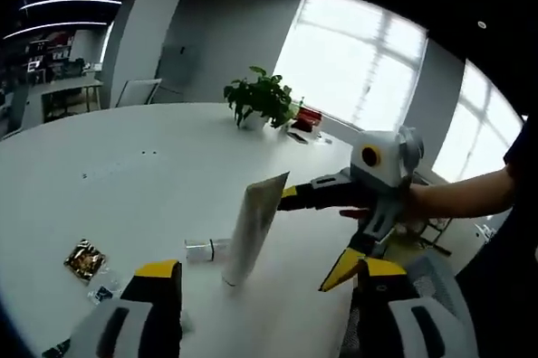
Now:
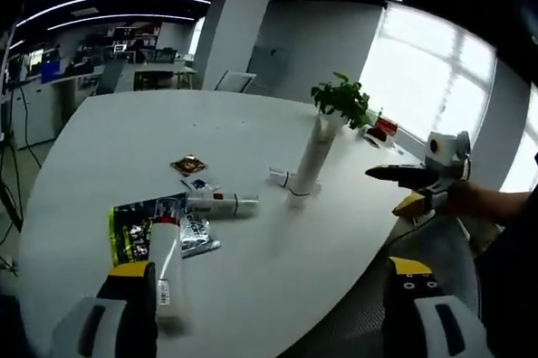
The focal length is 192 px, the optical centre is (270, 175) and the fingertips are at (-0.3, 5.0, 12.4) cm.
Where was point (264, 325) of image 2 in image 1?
out of view
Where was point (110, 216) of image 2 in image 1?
out of view
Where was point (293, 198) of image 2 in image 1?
[230, 287]
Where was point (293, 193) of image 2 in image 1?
[228, 284]
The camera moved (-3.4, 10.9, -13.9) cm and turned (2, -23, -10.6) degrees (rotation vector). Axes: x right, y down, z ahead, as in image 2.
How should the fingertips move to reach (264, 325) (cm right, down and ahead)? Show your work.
In image 1: out of view, so can't triangulate
Depth by eye ≈ 17.5 cm
Right of the camera ≈ -0.8 cm
Down from the camera ≈ 17.6 cm
From the fingertips = (right, down, depth) - fingertips = (-0.8, 17.6, 17.5) - (-0.3, 5.0, 12.4) = (-0.5, 12.6, 5.1) cm
Between the fingers? no
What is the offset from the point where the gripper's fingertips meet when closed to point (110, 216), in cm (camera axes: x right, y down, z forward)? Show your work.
In image 1: out of view, so can't triangulate
Depth by eye ≈ 21.6 cm
Right of the camera ≈ -25.2 cm
Down from the camera ≈ 6.4 cm
From the fingertips = (right, down, depth) - fingertips = (-25.2, 6.4, 21.6) - (-0.3, 5.0, 12.4) = (-24.9, 1.4, 9.2) cm
Between the fingers? no
